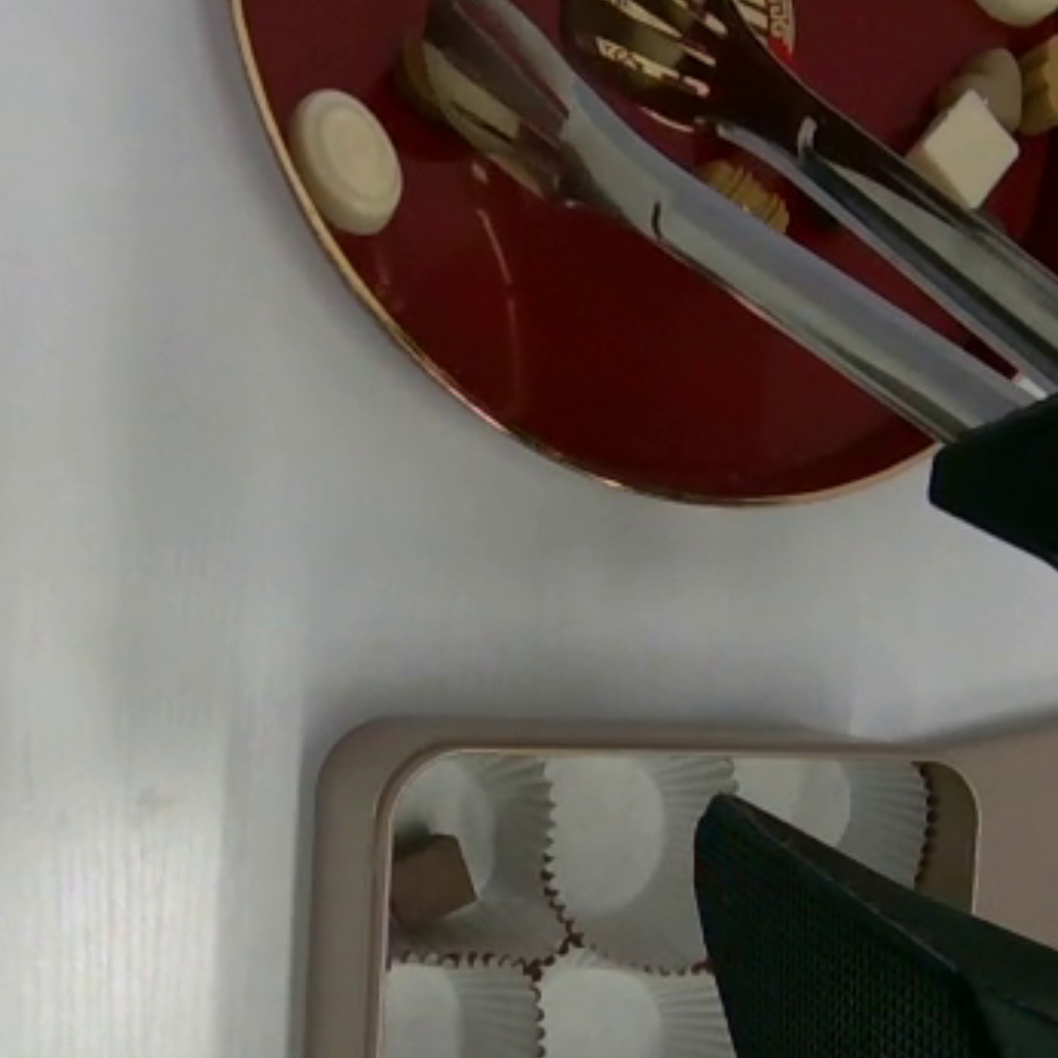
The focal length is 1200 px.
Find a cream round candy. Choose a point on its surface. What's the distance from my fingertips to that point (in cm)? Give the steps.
Where the fingertips would meet: pixel (327, 830), depth ~ 14.9 cm
Cream round candy: pixel (347, 163), depth ~ 31.7 cm
Ahead = object depth - fingertip depth = 31.7 - 14.9 = 16.8 cm
Right of the fingertips ~ 0.1 cm
Down from the fingertips ~ -15.6 cm
Total distance = sqrt(ahead**2 + right**2 + down**2) = sqrt(16.8**2 + 0.1**2 + (-15.6)**2) = 22.9 cm
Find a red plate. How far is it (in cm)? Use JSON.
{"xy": [585, 340], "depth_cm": 35.3}
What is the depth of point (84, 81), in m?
0.310
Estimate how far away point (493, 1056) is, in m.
0.345
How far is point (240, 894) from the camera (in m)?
0.337
